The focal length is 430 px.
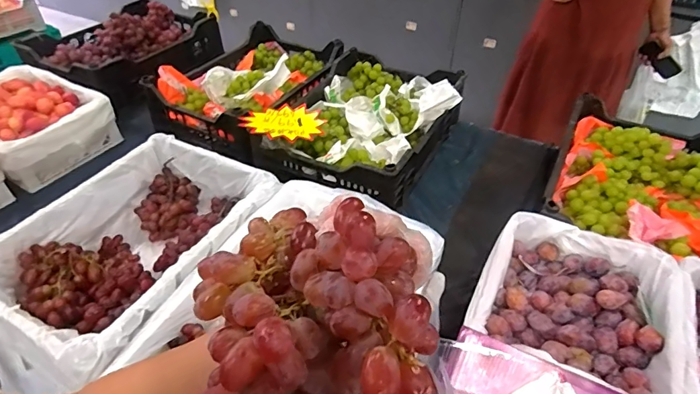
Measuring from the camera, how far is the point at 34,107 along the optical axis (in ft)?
3.404

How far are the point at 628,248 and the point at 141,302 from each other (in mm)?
718

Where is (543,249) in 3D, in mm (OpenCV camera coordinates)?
(307, 83, 688)

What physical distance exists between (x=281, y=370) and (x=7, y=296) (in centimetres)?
66.5

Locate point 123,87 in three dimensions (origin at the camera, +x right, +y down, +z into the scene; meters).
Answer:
(-0.659, -0.320, 1.260)

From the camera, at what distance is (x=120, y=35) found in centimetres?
127.7

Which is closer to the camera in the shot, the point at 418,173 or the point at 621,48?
the point at 418,173

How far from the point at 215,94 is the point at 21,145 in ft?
1.411

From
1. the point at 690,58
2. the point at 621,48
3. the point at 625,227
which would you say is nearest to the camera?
the point at 625,227

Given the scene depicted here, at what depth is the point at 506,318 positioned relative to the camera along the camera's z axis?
598 mm

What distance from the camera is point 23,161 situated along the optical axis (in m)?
0.948

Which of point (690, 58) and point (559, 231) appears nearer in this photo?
point (559, 231)

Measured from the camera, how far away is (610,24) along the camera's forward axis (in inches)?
49.34

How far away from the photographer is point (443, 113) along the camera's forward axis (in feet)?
3.304

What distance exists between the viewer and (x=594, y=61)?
1311 millimetres

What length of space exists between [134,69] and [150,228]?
644 mm

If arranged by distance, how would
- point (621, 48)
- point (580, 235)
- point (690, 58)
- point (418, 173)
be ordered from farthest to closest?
point (690, 58)
point (621, 48)
point (418, 173)
point (580, 235)

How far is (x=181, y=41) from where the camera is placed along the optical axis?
135.4 centimetres

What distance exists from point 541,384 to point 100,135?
3.509ft

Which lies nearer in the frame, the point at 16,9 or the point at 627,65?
the point at 627,65

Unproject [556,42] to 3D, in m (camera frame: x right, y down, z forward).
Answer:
(0.632, -0.472, 1.323)

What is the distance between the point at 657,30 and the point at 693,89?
1.289 feet

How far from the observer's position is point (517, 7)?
1.782 m
